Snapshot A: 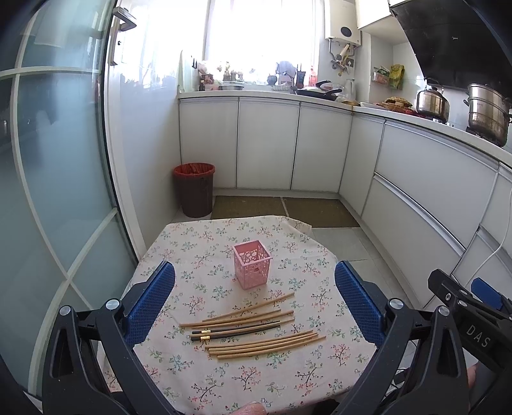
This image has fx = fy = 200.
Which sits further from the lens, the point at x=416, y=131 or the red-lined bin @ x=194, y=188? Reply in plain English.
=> The red-lined bin @ x=194, y=188 is the more distant one.
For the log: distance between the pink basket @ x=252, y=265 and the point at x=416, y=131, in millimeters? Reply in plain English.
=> Approximately 897 mm.
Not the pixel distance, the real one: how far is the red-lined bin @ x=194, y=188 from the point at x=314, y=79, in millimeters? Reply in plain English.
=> About 1487 mm.
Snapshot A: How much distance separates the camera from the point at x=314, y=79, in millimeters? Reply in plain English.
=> 1511 mm from the camera.
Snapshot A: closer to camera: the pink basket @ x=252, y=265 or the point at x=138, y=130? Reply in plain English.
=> The pink basket @ x=252, y=265 is nearer the lens.
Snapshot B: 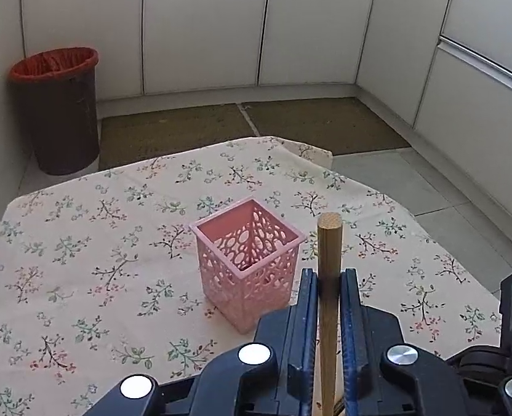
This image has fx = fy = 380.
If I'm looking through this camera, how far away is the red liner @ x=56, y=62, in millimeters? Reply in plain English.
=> Roughly 962 mm from the viewpoint.
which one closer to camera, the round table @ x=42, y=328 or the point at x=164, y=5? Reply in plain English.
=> The round table @ x=42, y=328 is nearer the lens.
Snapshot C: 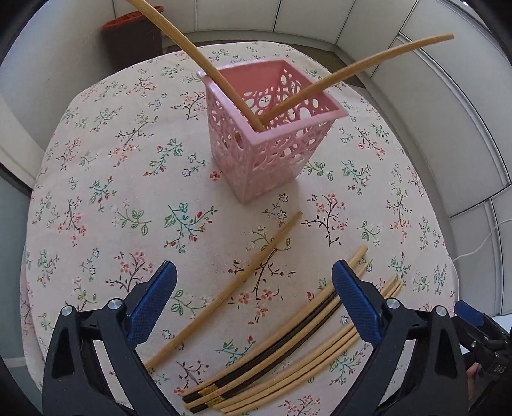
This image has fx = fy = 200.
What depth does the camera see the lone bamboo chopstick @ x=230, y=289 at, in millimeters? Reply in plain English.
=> 156 mm from the camera.
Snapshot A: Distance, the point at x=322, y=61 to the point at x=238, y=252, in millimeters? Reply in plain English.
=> I get 1908 mm.
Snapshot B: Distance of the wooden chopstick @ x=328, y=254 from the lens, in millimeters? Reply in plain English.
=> Roughly 108 mm.
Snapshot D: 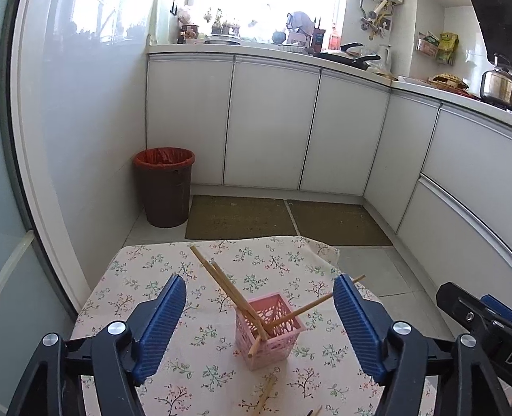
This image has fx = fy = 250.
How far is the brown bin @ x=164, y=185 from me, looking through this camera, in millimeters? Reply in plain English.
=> Looks like 948 mm.
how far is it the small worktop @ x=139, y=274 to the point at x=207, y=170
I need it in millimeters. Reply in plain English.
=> It's about 831 mm.
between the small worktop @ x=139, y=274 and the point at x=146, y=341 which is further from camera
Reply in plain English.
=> It would be the small worktop @ x=139, y=274.
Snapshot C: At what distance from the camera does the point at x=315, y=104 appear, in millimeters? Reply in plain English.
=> About 130 mm.
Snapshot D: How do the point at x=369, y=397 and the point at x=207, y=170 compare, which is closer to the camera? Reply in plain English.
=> The point at x=369, y=397.
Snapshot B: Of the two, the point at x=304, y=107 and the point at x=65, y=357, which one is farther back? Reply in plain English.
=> That would be the point at x=304, y=107.
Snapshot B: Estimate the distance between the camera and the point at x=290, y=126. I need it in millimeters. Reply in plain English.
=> It's roughly 1254 mm from the lens.
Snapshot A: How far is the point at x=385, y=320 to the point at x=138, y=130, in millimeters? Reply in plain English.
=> Straight line: 912 mm.
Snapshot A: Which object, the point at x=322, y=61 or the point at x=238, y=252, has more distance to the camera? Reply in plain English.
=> The point at x=322, y=61.
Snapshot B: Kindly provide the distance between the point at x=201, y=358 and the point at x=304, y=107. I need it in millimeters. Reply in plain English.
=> 1165 mm
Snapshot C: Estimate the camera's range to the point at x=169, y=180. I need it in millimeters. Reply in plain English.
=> Around 184 mm.
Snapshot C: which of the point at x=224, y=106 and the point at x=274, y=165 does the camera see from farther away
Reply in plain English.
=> The point at x=274, y=165, it's more distant.
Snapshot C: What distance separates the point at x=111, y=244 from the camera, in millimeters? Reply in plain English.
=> 152 mm.
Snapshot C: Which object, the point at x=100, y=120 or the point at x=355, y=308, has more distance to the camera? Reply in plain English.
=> The point at x=100, y=120 is deeper.
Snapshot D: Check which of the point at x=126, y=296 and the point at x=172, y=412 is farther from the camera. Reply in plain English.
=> The point at x=126, y=296 is farther.
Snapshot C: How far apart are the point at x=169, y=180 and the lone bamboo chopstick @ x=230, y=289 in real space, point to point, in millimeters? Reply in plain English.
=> They're about 121 mm apart.
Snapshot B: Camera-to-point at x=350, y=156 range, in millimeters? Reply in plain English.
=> 1136 mm, roughly.
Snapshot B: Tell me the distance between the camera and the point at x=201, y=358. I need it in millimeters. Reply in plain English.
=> Somewhere near 347 mm.
